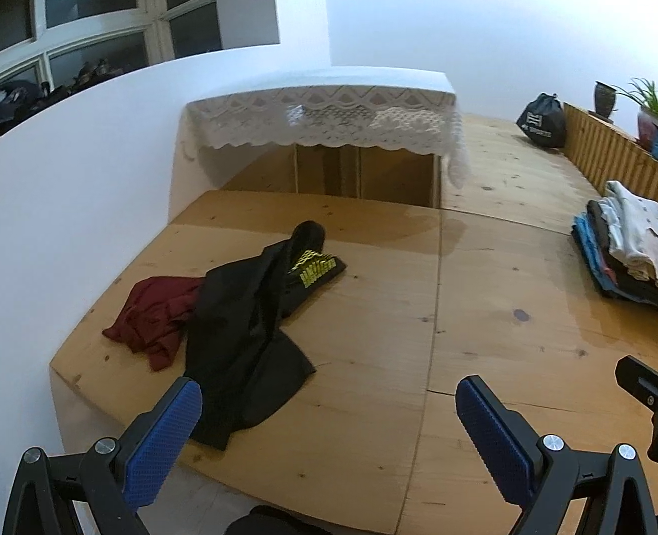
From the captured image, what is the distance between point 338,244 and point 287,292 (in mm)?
185

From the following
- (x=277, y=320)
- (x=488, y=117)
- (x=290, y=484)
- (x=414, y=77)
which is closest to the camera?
(x=290, y=484)

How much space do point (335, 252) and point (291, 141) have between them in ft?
1.059

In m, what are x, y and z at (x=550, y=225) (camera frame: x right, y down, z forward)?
(0.586, -0.122, 0.656)

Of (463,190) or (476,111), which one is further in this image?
(476,111)

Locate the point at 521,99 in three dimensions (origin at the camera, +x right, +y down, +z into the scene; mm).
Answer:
(1219, -1100, 1460)

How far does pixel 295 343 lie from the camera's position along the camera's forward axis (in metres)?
0.451

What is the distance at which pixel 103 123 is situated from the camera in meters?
0.492

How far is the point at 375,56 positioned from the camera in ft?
5.396

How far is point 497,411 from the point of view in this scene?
0.249ft

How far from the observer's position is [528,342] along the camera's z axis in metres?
0.408

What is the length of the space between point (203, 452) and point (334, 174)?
0.975m

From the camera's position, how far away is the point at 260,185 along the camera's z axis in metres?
1.221

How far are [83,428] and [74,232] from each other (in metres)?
0.464

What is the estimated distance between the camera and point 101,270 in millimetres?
572

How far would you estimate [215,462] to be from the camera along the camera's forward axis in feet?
1.013

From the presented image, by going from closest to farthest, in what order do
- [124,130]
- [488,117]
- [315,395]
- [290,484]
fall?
[290,484] → [315,395] → [124,130] → [488,117]

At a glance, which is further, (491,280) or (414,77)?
(414,77)

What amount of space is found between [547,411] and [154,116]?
101.7cm

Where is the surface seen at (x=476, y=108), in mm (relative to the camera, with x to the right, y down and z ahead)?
(947, -1044, 1625)

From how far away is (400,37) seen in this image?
1504mm

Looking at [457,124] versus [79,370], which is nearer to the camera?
[79,370]

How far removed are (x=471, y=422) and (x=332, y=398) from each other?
0.315 metres
